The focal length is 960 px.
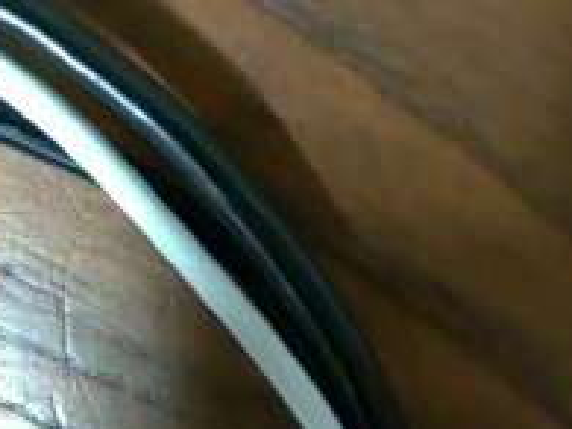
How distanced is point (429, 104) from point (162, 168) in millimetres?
25

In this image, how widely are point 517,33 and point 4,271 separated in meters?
0.05

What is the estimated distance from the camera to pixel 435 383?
0.09 metres

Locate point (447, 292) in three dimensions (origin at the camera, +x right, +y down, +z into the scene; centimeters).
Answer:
(1.5, 0.7, 8.9)

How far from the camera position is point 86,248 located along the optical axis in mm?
89

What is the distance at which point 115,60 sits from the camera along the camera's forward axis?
86 mm

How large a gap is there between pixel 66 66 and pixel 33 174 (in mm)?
10

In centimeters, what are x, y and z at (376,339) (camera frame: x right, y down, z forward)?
(0.9, 1.2, 8.9)

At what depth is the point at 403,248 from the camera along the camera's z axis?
89 millimetres

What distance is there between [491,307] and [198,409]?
30 millimetres

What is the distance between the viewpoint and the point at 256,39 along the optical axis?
0.09 m

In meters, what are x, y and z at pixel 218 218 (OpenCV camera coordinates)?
(-0.006, 0.001, 0.087)

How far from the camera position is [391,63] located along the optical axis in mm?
87

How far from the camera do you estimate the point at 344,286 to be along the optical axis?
0.292ft

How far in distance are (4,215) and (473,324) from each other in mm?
44

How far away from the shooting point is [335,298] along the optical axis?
0.09 meters

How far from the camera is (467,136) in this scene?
0.288 feet
